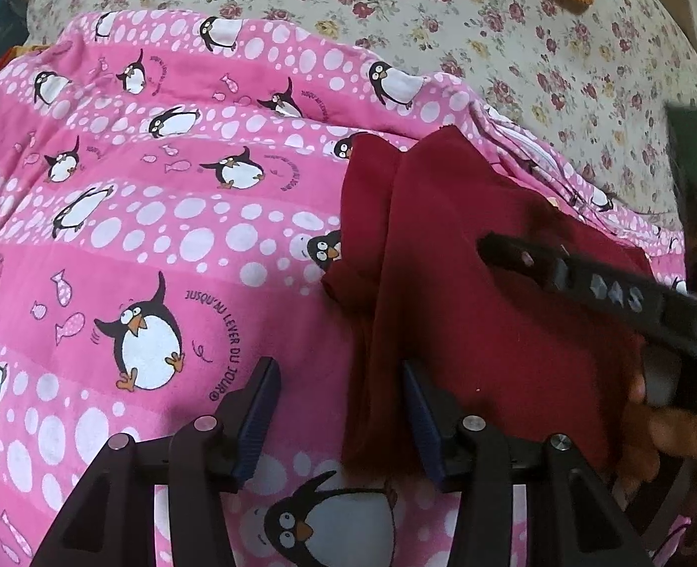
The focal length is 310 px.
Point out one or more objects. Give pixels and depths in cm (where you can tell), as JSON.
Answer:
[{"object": "pink penguin-print blanket", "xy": [141, 211], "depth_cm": 15.4}, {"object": "dark red garment", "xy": [490, 310]}]

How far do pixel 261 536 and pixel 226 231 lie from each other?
0.492ft

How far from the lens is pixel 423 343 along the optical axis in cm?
12.7

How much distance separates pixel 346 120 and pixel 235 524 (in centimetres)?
31.2

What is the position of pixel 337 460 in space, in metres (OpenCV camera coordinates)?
(-0.004, 0.068, 0.105)

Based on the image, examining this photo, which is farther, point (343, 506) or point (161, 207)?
point (161, 207)

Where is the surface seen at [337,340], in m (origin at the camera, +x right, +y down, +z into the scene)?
(-0.005, 0.026, 0.137)

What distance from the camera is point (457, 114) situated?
0.259 m

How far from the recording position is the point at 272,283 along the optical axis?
0.484 feet

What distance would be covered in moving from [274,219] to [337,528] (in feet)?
0.530

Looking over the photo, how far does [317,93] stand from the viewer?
0.252 metres

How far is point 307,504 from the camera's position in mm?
91

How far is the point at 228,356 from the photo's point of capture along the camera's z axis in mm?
120

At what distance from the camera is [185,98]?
0.247 meters

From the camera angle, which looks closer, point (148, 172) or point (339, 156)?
point (148, 172)

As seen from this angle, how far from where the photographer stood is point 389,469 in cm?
10.6

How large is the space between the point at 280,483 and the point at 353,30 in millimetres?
371

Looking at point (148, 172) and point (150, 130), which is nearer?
point (148, 172)
